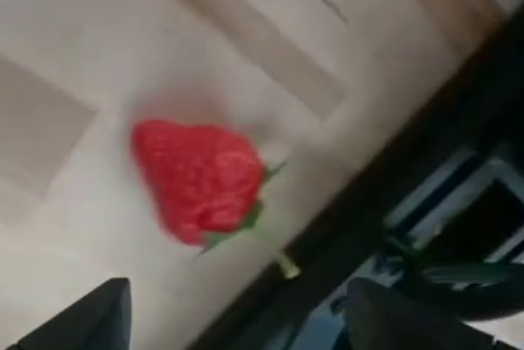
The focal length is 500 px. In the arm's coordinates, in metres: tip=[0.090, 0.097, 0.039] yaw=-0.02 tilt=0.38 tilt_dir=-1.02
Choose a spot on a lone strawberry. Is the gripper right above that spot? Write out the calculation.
Lone strawberry: pixel (199, 181)
Spot straight below the gripper: (226, 235)
Gap right in the picture ~ -0.005 m
Gap up in the picture ~ 0.012 m
Picture right, in the arm's axes = (cos(yaw), sin(yaw)) = (cos(-0.02), sin(-0.02)) = (1.000, -0.020)
Picture up, in the arm's axes = (-sin(yaw), cos(yaw)) = (0.020, 1.000)
Move = gap right * picture right + gap up * picture up = -0.005 * (1.000, -0.020) + 0.012 * (0.020, 1.000) = (-0.005, 0.012) m
Target = tip + move = (0.090, 0.097) + (-0.005, 0.012) = (0.085, 0.109) m
Length of the move = sqrt((-0.005)**2 + 0.012**2) = 0.013 m
Lined up (within 0.02 m)? 0.013 < 0.02, so yes
